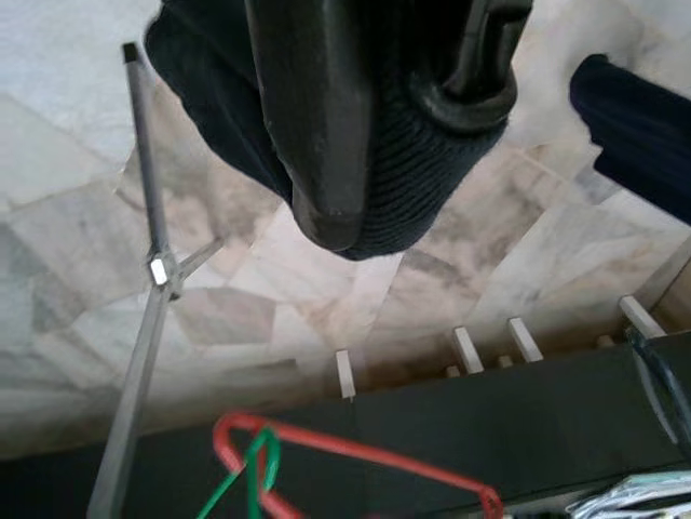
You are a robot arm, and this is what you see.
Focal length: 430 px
In this image, the depth of pixel (x=111, y=321) is roughly 111.7 cm.
Measured from the camera, the closer of pixel (x=469, y=231) and pixel (x=134, y=208) is pixel (x=134, y=208).
The estimated depth of pixel (x=97, y=184) from the camera is 85.7 cm.
In the comparison between pixel (x=268, y=362) and pixel (x=91, y=193), the closer to the camera is pixel (x=91, y=193).
